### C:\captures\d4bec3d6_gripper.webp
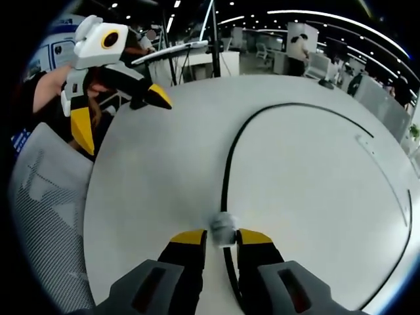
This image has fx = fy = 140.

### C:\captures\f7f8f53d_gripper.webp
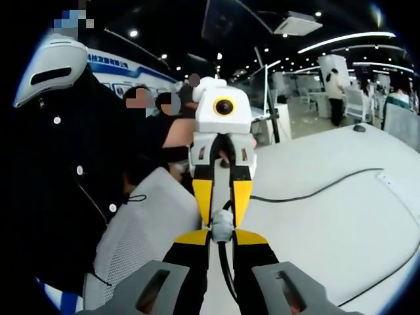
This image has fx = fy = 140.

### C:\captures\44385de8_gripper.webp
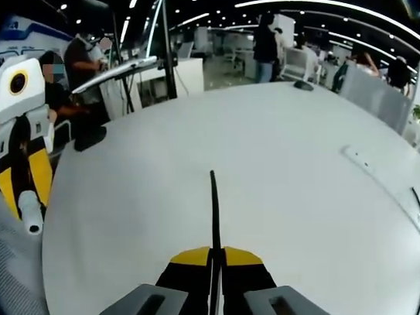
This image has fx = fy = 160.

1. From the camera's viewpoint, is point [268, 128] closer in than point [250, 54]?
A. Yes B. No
A. Yes
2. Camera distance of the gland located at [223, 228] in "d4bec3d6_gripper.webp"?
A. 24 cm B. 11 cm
B. 11 cm
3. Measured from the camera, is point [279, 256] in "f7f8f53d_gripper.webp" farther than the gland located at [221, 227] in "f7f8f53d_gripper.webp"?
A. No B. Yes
B. Yes
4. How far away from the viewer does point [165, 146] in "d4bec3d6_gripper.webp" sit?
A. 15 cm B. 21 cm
B. 21 cm
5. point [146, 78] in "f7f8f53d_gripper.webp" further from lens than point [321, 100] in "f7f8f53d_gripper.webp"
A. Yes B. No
B. No
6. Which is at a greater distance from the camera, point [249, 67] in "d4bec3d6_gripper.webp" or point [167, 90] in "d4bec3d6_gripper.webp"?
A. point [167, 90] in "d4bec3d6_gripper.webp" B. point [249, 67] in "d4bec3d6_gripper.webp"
B. point [249, 67] in "d4bec3d6_gripper.webp"
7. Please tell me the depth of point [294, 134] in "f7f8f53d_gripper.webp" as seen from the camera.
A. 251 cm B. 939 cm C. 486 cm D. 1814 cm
A. 251 cm
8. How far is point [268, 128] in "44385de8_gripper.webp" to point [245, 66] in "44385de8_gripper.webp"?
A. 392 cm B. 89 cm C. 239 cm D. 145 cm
A. 392 cm
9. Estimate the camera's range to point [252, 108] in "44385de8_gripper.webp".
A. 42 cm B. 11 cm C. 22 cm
A. 42 cm
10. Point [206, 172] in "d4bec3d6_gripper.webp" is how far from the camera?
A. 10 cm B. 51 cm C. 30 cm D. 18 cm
D. 18 cm
